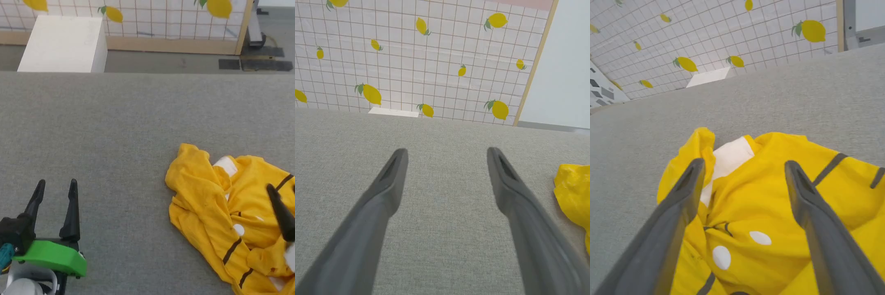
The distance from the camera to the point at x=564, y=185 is twenty-five centimetres.
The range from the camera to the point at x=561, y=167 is twenty-seven centimetres.
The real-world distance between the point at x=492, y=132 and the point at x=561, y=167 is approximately fourteen centimetres.
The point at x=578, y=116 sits one hundred thirteen centimetres from the camera.
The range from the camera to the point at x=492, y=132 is thirty-nine centimetres.
